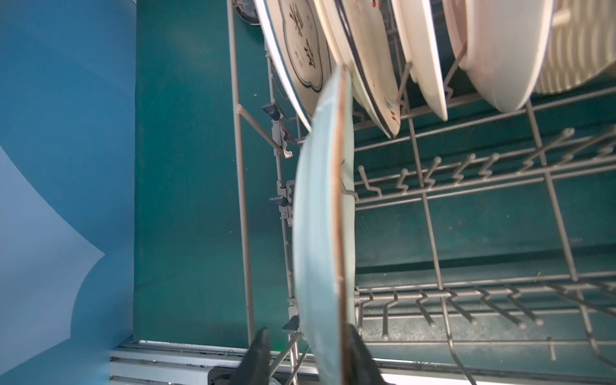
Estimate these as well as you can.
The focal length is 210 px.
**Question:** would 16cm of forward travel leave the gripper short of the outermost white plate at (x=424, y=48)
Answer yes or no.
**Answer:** no

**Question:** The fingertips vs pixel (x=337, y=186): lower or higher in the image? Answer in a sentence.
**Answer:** The fingertips are lower in the image.

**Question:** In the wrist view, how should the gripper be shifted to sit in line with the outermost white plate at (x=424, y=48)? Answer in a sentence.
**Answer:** Correction is 8.5cm right and 11.6cm up.

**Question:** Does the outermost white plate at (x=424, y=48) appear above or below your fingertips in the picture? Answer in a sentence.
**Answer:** In the picture, the outermost white plate at (x=424, y=48) is above the fingertips.

